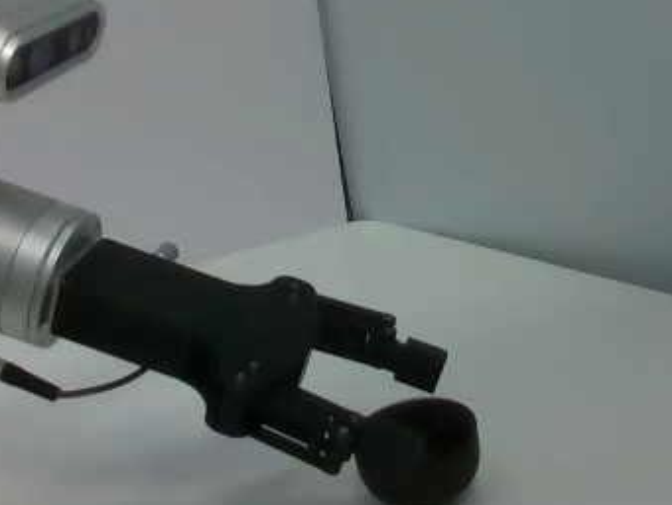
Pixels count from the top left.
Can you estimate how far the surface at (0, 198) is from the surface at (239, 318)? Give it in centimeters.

roughly 10 cm

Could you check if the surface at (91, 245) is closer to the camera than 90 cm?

yes

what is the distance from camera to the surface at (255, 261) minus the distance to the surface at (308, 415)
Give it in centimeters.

roughly 46 cm

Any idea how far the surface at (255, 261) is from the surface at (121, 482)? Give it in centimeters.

roughly 37 cm

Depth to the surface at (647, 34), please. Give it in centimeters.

roughly 67 cm

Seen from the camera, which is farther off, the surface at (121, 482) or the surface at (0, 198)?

the surface at (121, 482)

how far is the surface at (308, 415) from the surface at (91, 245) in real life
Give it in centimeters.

roughly 11 cm

